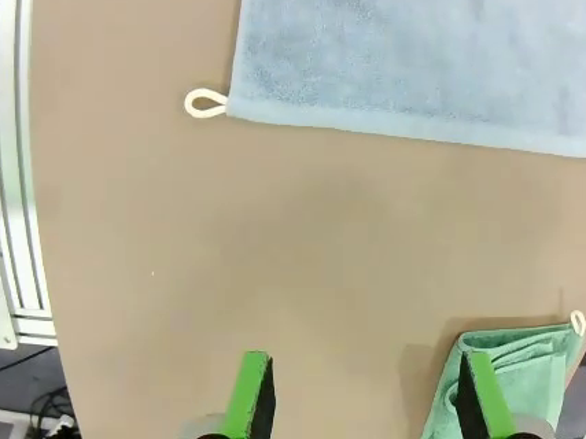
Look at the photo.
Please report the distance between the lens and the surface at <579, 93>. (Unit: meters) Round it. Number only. 0.38
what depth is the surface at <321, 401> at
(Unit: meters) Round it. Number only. 0.51
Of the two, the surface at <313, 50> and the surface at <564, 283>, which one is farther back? surface at <564, 283>
